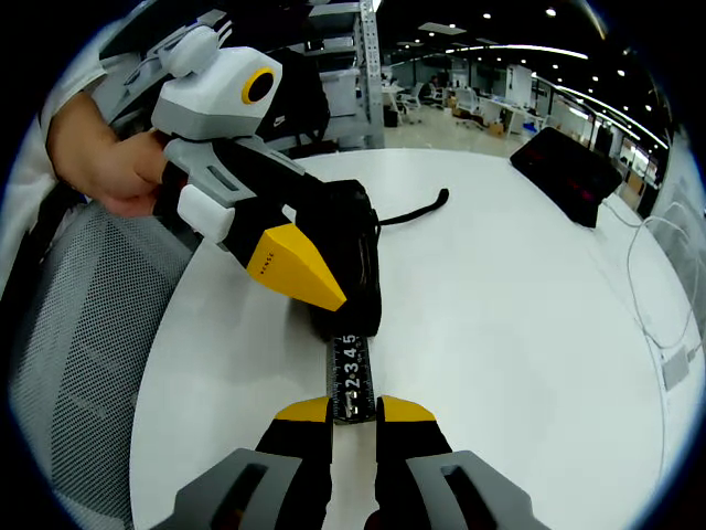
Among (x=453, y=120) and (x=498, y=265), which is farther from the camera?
(x=453, y=120)

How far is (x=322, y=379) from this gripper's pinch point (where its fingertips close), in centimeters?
3.4

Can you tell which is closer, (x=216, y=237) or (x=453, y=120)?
(x=216, y=237)

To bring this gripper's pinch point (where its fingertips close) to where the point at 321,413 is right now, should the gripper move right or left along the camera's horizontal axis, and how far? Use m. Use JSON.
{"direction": "left", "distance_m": 0.019}

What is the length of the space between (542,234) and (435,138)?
3.12 metres

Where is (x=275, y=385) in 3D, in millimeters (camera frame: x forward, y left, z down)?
(143, 56, 72)

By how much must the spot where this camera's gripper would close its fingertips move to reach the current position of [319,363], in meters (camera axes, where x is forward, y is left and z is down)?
(0.027, 0.030, -0.005)

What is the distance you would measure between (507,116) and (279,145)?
4.35 m

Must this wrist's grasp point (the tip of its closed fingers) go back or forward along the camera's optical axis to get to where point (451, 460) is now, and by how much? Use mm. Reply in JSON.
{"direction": "back", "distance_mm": 78}

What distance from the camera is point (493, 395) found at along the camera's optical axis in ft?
0.41

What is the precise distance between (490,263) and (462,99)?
195.93 inches

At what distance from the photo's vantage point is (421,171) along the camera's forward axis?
0.33 m

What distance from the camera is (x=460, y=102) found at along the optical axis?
3.22 metres

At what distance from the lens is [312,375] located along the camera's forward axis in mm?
147

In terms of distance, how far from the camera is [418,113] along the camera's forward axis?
3.61 m

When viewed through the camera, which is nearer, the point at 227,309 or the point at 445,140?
the point at 227,309

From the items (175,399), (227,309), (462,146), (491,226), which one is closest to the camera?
(175,399)

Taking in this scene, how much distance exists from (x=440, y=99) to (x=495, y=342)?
5.60m

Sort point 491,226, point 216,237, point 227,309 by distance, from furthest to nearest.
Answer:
point 491,226 > point 227,309 > point 216,237

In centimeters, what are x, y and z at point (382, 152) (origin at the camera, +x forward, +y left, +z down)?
(40.1, -4.9, -24.9)

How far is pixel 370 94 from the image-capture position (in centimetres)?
64.0

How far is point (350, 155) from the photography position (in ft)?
1.33

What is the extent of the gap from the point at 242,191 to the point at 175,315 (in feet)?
0.57

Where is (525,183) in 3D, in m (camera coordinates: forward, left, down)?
(0.317, -0.308, -0.179)

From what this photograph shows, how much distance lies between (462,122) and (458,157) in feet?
14.52

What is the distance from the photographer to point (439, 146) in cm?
238.6

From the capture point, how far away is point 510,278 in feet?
0.61
